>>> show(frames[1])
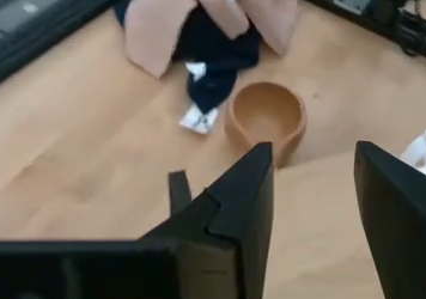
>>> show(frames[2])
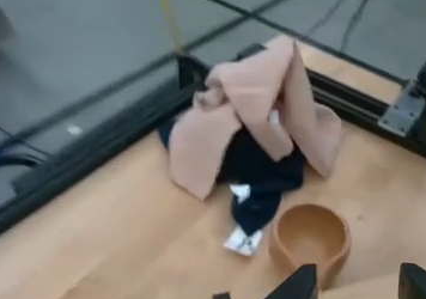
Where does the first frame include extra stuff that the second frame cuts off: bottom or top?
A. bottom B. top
A.
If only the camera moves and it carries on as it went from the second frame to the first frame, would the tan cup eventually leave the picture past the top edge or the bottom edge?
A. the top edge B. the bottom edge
A.
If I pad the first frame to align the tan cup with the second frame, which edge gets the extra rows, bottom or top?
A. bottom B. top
B.
